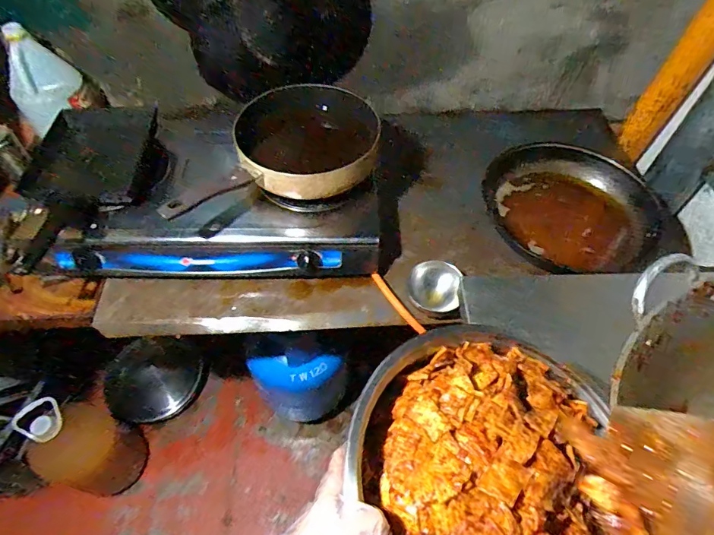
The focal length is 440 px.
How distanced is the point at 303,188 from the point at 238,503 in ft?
3.188

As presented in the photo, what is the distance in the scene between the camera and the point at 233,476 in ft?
4.287

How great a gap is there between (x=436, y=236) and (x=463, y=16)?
52.7cm

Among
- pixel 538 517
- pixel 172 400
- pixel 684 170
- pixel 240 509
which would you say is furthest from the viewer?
pixel 172 400

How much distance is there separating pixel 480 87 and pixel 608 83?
0.344 metres

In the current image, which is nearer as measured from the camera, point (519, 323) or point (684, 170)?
point (519, 323)

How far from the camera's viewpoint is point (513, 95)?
1177mm

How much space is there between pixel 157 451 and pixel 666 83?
5.517 ft

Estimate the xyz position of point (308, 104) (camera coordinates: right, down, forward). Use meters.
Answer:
(-0.103, -0.342, 0.919)

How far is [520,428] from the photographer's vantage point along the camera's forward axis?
409mm

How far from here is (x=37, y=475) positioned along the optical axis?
45.44 inches

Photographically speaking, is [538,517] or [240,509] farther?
[240,509]

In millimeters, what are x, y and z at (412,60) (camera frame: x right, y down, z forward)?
(140, -527, 1114)

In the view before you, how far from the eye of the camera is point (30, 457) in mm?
1130

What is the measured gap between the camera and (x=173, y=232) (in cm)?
77.2

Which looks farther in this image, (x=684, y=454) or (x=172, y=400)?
(x=172, y=400)

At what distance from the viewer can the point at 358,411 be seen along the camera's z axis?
1.422 ft

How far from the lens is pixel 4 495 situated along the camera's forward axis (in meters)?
1.112

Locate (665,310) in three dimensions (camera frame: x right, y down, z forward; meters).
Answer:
(0.319, 0.044, 0.453)

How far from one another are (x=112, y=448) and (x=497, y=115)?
4.806 ft

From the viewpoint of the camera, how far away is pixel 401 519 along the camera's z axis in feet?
1.303

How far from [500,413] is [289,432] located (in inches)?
42.31

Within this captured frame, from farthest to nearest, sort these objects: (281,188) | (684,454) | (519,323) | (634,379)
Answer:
(281,188) > (519,323) > (634,379) > (684,454)
